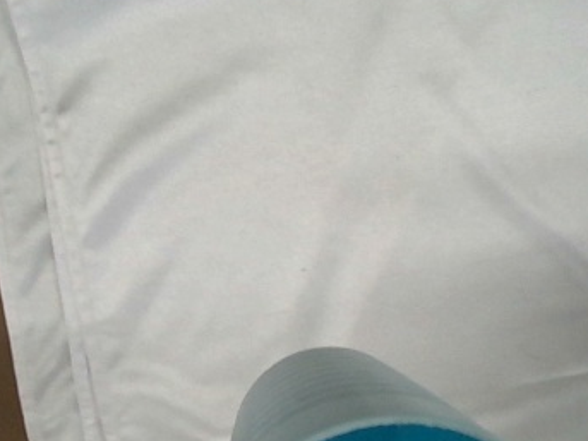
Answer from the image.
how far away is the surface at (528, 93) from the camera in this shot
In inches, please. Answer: 19.1 in
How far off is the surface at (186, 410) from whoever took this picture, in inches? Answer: 18.6 in
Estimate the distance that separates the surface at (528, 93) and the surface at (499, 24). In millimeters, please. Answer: 51 mm
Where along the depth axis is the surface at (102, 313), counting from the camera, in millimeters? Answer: 460 mm
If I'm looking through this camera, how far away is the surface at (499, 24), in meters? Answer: 0.478 m
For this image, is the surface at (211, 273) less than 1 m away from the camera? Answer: yes
